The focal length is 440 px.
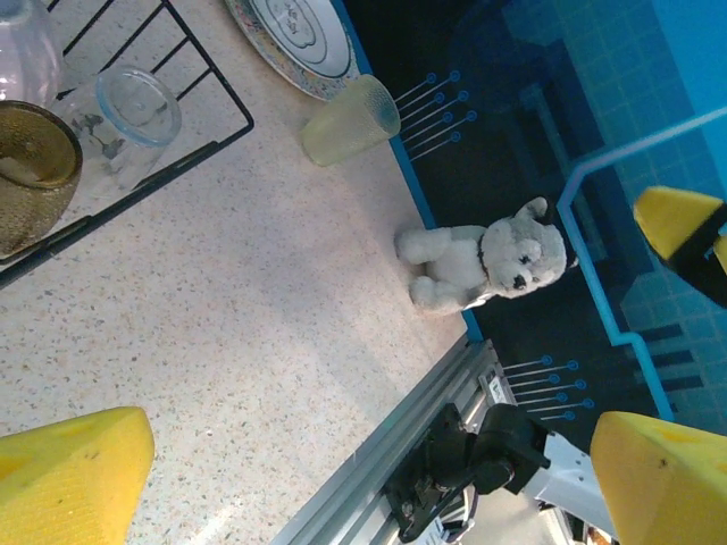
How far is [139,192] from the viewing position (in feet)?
0.829

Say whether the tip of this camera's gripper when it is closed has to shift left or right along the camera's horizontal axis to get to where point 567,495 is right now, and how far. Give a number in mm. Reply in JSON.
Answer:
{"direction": "right", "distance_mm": 216}

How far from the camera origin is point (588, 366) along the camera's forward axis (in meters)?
0.748

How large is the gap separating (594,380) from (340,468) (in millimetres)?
512

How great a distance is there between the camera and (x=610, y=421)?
87mm

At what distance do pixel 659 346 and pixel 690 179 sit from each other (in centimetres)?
25.7

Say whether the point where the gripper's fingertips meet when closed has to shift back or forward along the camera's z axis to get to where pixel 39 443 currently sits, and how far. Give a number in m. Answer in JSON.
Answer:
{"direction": "back", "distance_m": 0.020}

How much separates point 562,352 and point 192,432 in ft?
2.091

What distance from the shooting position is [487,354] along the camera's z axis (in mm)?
800

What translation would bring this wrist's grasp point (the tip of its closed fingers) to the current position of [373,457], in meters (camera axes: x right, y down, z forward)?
(0.010, 0.175, 0.406)

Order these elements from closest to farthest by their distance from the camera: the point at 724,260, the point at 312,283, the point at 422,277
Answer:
the point at 724,260 < the point at 312,283 < the point at 422,277

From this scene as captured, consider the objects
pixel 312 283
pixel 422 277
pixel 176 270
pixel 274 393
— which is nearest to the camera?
pixel 176 270

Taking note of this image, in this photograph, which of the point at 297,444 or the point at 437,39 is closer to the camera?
the point at 297,444

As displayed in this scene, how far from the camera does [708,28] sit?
565 mm

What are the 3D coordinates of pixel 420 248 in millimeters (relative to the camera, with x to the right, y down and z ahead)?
(86, -35, 661)

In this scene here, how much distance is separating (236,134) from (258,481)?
0.288 m

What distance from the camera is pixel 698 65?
578 mm

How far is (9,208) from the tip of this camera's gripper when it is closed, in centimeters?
23.7

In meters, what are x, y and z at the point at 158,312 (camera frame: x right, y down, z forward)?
(-0.167, 0.033, 0.358)

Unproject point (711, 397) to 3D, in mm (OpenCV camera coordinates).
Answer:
(532, 193, 668)

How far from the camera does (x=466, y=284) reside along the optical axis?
24.71 inches

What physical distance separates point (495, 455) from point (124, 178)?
44.7cm

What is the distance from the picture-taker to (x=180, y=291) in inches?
14.94

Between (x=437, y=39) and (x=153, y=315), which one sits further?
(x=437, y=39)

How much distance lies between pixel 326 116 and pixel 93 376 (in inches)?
14.98

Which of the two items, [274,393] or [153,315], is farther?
[274,393]

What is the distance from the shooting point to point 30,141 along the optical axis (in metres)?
0.226
